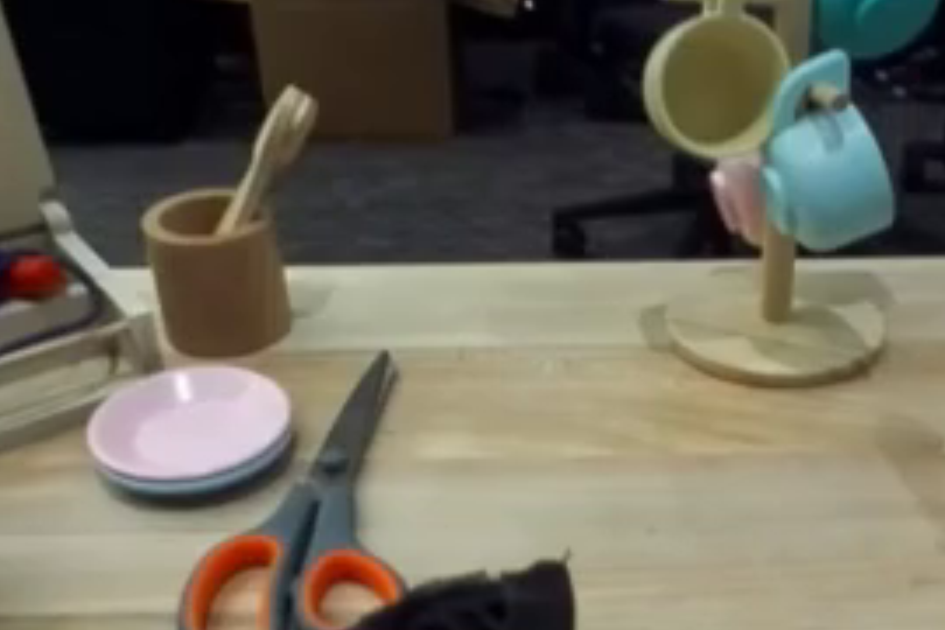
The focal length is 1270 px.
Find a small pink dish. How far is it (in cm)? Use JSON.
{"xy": [190, 421], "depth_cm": 52.1}
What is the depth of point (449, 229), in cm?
270.5
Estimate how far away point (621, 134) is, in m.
3.123
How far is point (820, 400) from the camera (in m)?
0.551
